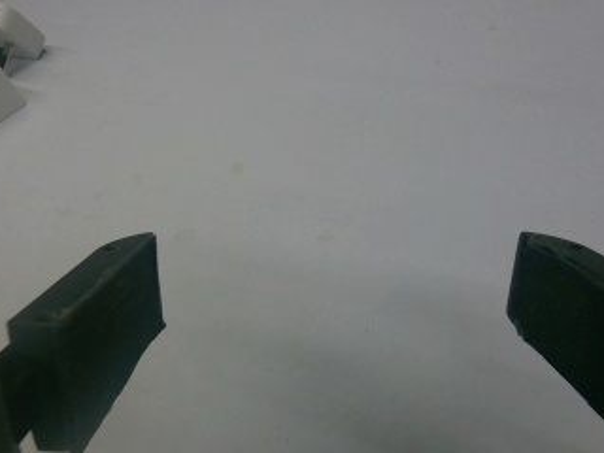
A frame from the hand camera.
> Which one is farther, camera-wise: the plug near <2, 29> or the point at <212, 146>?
The plug near <2, 29>.
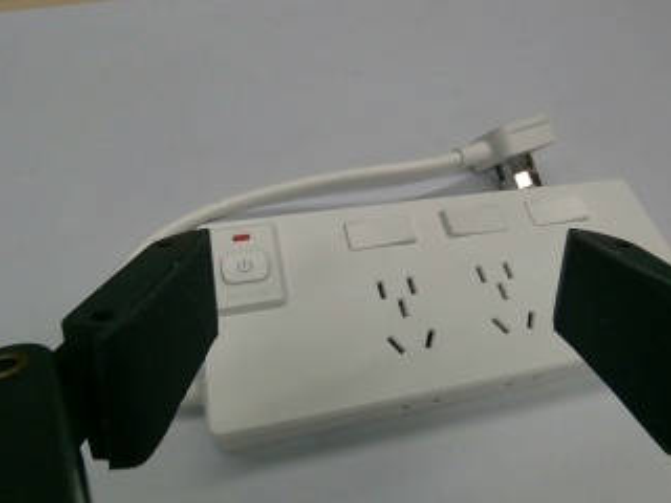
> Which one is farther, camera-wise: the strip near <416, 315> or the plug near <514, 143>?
The plug.
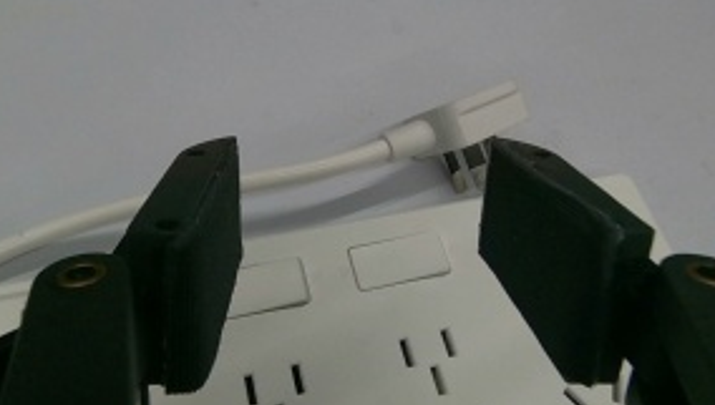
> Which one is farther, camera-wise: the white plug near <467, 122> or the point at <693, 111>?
The point at <693, 111>.
